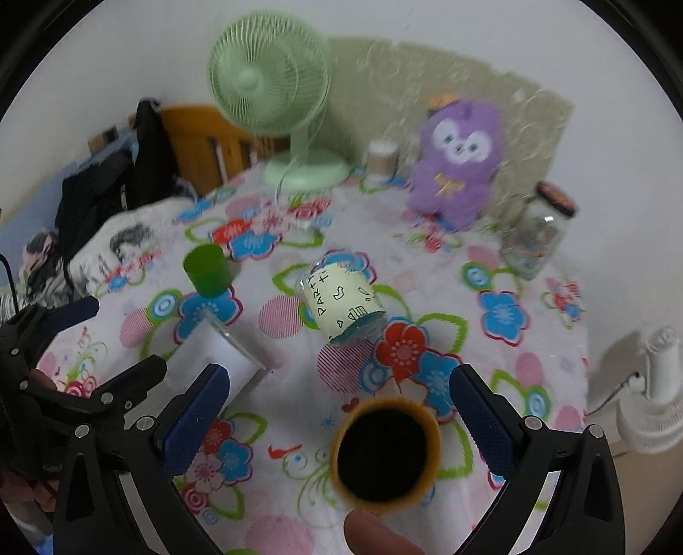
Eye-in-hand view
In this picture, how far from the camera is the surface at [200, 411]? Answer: 8.1cm
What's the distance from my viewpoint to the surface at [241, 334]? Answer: 26.5cm
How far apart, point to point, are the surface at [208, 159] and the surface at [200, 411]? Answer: 86.0cm
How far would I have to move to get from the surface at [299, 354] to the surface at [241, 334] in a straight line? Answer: 6.8cm
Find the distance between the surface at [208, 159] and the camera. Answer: 69.5cm
